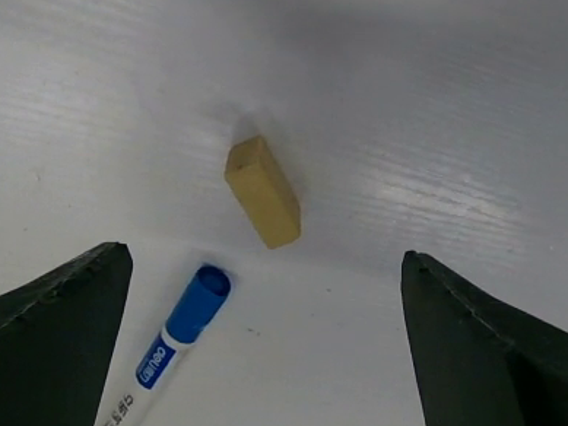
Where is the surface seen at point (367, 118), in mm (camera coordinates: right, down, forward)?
(28, -32, 193)

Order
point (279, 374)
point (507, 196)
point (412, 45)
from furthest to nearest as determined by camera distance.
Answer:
1. point (279, 374)
2. point (507, 196)
3. point (412, 45)

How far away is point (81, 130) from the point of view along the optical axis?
19.6cm

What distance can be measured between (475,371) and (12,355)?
72 millimetres

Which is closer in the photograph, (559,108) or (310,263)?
(559,108)

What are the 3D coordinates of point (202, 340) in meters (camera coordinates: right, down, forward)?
(-0.035, 0.055, 0.248)

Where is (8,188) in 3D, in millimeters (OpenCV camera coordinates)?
(-101, -9, 209)

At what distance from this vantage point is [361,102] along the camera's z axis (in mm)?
189

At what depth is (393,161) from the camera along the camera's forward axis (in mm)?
201

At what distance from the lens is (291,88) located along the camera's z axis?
7.36 inches

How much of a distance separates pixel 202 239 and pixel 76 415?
109 millimetres

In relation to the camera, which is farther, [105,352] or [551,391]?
[105,352]

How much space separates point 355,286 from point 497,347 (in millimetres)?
149

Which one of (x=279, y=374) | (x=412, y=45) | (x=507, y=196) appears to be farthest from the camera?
(x=279, y=374)

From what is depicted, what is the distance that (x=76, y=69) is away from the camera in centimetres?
18.5

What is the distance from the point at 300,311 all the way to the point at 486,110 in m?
0.11

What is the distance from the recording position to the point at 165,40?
179 mm

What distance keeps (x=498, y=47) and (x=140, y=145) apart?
4.83 inches

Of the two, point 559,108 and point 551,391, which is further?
point 559,108

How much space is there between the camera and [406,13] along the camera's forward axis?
17.4 centimetres

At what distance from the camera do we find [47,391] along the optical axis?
0.334ft

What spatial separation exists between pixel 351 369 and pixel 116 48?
16.6cm

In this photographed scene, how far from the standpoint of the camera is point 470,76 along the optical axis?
0.18 metres
